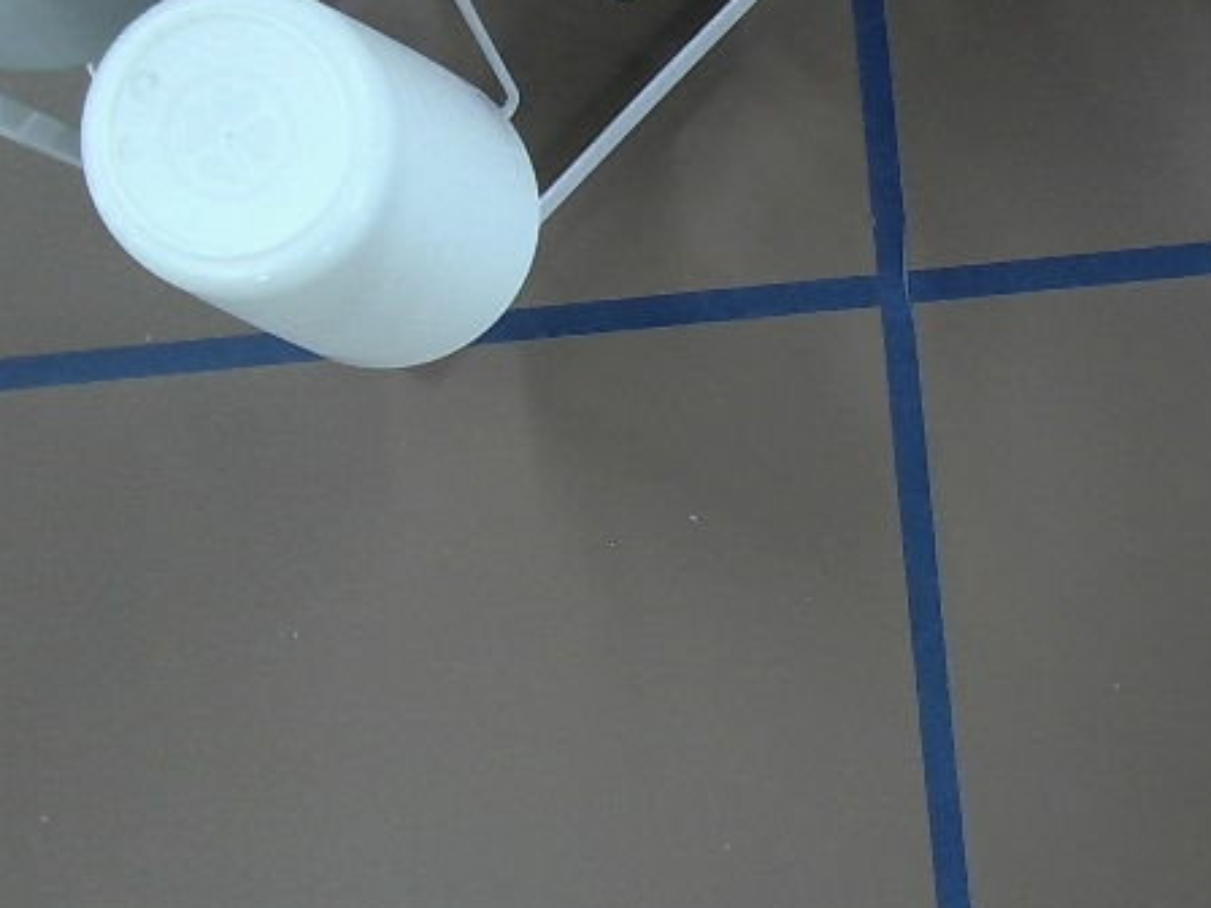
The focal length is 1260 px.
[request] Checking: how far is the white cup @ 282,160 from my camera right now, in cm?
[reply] Looks like 22.5 cm.
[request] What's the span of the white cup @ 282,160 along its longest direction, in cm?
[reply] Approximately 9.9 cm.
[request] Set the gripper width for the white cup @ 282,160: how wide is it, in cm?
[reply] Somewhere near 6.0 cm.
